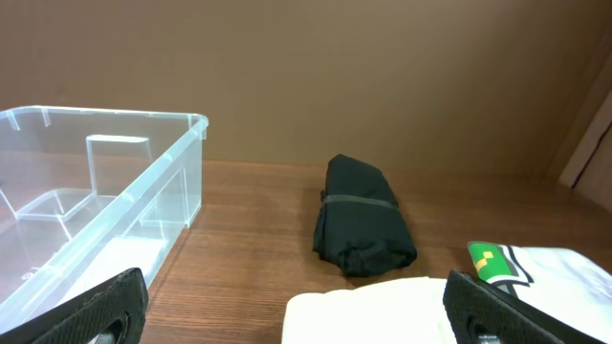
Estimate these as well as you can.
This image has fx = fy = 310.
How far is the surface at <513, 208> from the surface at <253, 313> (centimetres)? No need to be exact.
=> 47
distance camera the surface at <114, 114>
In centimetres, please. No need to be exact.
=> 44
Between the surface at <51, 92> and the surface at <142, 175>, what's the distance (centimetres)? No need to be exact.
=> 46
which is deeper the surface at <142, 175> or the surface at <225, 61>
=> surface at <225, 61>
In terms of distance from the camera, does the surface at <51, 92> exceed the surface at <253, 313>?
=> yes
